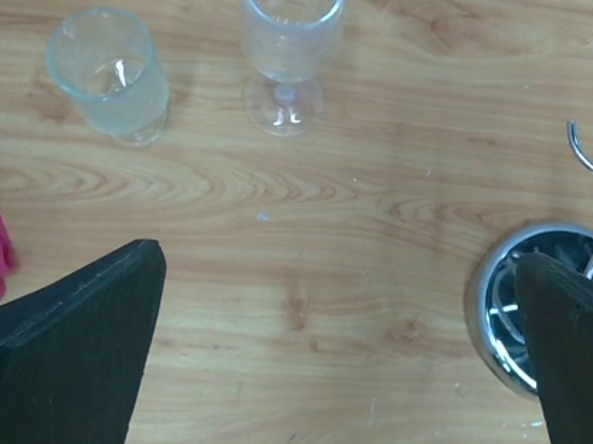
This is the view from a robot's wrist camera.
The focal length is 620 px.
- To put the tumbler seen at (108,74) dead centre, is aiming the camera a bit more to the right the correct fix?
= no
- In a list sorted by increasing x-coordinate, would an object exactly at the image centre come before or after the tumbler seen at (108,74)?
= after
